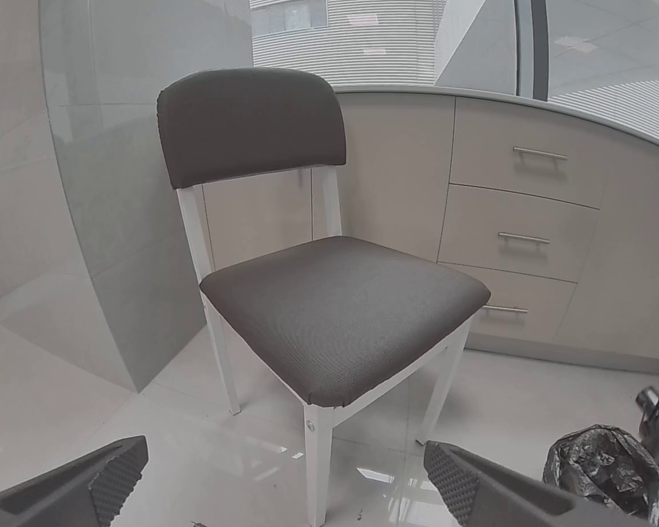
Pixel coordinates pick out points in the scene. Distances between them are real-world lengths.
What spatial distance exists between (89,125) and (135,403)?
763 mm

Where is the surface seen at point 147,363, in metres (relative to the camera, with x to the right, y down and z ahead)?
(-0.554, 0.301, 0.759)

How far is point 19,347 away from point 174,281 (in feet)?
2.843

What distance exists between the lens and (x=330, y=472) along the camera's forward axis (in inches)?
22.61

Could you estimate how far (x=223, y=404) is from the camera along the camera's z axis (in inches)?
28.59

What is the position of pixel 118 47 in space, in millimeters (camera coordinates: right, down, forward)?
(-500, -574, 542)

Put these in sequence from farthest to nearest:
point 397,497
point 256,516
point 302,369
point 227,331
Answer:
point 227,331 > point 397,497 > point 256,516 > point 302,369

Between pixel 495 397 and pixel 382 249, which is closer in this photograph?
pixel 382 249

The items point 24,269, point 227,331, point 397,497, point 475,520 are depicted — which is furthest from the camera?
point 227,331

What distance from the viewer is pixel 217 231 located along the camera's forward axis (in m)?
0.980

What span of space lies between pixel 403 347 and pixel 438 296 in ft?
0.419

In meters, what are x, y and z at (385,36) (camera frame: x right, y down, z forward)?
(0.304, -1.103, 1.270)

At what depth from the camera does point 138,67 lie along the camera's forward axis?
620 mm

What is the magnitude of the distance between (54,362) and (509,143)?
1.635m

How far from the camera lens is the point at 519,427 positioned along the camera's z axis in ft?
2.262

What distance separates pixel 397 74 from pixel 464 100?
0.828m

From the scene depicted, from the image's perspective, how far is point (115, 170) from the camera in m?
0.612

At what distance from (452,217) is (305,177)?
42.5 cm

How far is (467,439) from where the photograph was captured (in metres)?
0.664

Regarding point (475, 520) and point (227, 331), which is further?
point (227, 331)

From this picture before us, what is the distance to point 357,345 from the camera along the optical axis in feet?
1.055

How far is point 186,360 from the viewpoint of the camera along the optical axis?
88.3 centimetres

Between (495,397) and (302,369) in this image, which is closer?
(302,369)
